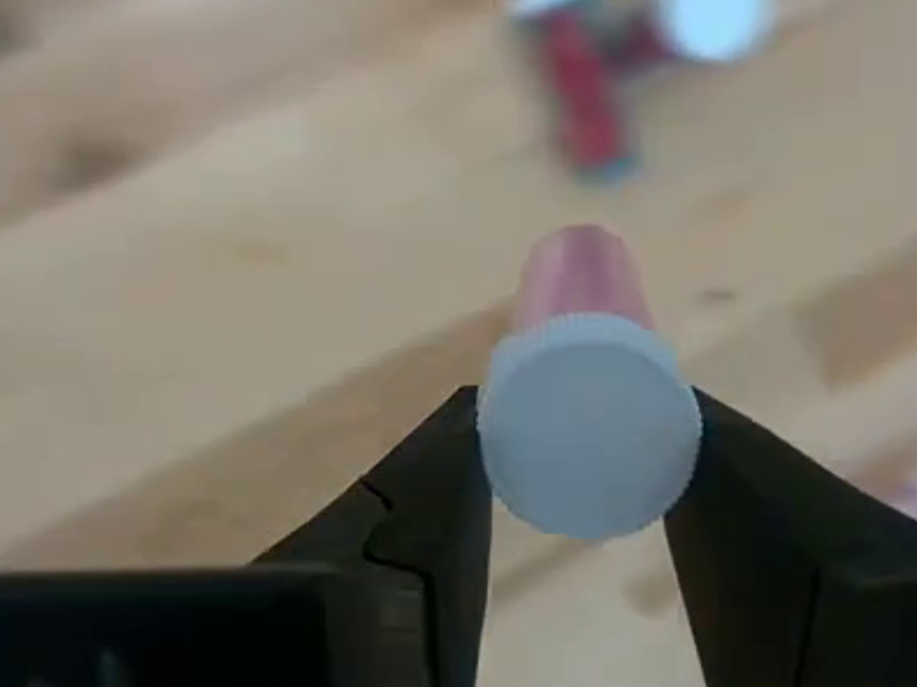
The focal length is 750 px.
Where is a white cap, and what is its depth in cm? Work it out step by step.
Pixel: (588, 407)
Edge pixels: (589, 314), (589, 539)
Size in the image = 539 - 314 = 225 px
Physical size ≈ 2.7 cm
Distance from the camera = focal length * physical size / size in the image = 750 * 2.7 / 225 = 9.0 cm
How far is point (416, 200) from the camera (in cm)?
24.6
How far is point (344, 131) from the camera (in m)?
0.238
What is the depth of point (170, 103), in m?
0.228
